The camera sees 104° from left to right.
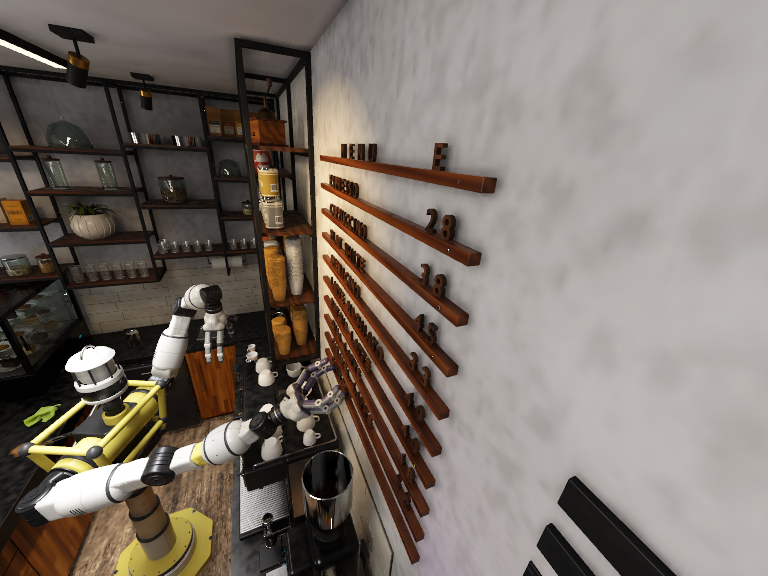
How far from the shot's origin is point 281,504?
153.6cm

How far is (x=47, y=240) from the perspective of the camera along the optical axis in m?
2.245

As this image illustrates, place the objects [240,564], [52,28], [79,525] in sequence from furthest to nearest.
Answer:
[79,525]
[240,564]
[52,28]

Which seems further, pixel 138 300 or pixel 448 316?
pixel 138 300

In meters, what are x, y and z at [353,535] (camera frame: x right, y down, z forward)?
(-0.111, 0.902, 1.084)

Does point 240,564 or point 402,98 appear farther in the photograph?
point 240,564

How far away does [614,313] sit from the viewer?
10.94 inches

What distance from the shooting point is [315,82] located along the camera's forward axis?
3.902 feet

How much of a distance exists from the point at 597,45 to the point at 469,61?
188 millimetres

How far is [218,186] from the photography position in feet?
9.194

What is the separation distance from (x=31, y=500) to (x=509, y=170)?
2033 mm

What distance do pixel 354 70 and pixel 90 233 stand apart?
2.715 meters

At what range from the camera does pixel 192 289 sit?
162.5 centimetres

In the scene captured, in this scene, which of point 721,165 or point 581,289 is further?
point 581,289

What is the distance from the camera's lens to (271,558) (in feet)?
4.475

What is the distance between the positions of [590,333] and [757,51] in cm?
22.6

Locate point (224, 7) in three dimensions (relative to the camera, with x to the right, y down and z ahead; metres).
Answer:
(-0.466, -0.819, 0.868)

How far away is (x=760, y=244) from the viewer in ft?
0.634

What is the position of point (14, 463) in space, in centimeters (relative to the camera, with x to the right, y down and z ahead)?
(-213.8, 101.6, 172.1)

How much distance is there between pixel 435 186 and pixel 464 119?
0.369 feet

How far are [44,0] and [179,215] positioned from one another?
2.075 m

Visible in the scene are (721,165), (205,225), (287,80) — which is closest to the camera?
(721,165)

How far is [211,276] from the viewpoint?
121.48 inches
